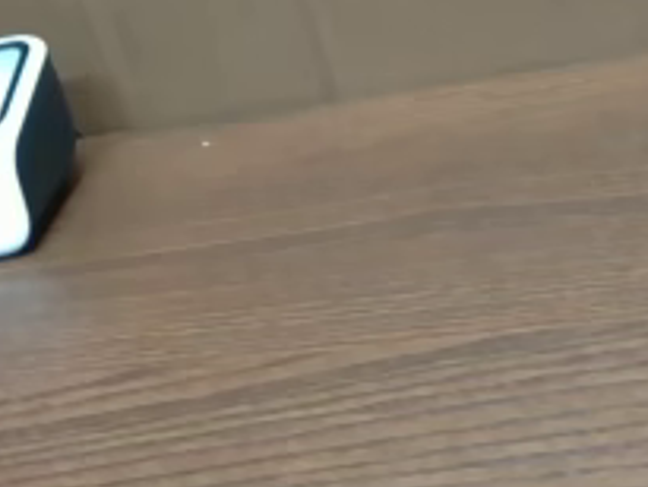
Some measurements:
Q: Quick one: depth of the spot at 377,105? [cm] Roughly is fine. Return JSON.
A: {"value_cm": 63}
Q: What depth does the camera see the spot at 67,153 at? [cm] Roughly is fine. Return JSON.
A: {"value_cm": 64}
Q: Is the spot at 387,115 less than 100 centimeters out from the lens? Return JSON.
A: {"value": true}
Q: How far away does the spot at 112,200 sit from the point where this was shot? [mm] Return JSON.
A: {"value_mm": 610}
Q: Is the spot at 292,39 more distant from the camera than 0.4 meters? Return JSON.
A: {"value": true}
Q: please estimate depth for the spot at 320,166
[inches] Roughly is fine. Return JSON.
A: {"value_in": 23}
